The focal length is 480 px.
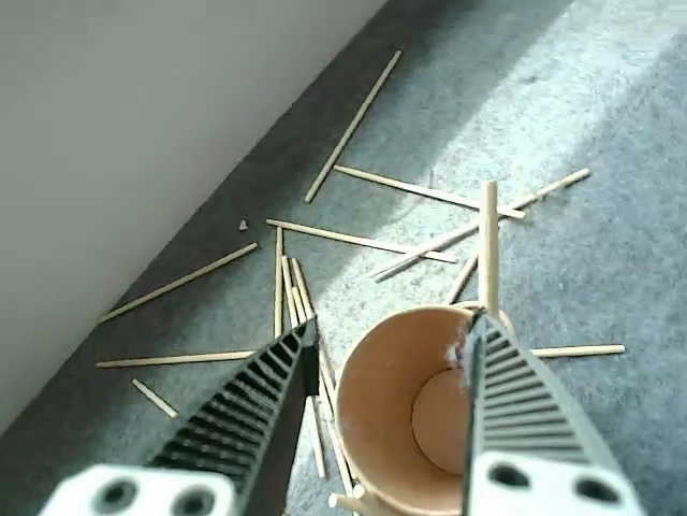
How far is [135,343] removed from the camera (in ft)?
1.564

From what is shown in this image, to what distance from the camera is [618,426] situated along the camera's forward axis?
0.994 ft

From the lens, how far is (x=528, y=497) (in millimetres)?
71

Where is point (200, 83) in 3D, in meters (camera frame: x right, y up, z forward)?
(-0.136, 0.165, 0.462)

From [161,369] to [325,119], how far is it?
0.298 m

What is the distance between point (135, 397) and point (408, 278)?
273mm

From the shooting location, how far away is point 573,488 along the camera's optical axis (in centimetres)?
7.3

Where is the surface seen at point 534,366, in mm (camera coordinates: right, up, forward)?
(40, -23, 103)

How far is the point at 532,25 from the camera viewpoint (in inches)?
18.51

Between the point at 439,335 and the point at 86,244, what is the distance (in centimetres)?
37.5

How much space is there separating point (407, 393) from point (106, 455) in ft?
1.049

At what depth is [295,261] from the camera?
1.454ft

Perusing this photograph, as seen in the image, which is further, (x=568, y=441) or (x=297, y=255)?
(x=297, y=255)

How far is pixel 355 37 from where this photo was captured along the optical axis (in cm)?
55.6

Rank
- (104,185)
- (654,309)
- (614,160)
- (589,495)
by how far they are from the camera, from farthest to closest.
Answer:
(104,185) > (614,160) > (654,309) > (589,495)

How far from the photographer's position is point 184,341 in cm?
45.6

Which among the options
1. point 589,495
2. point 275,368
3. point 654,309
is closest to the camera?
point 589,495

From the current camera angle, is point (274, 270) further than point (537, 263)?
Yes

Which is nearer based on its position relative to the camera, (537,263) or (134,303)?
(537,263)

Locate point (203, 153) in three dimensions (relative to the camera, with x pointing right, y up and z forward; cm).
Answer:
(-14.4, 10.7, 50.0)

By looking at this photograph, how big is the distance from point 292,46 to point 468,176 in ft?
0.785

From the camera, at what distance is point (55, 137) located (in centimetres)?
39.7

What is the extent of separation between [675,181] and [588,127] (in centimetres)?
8.0
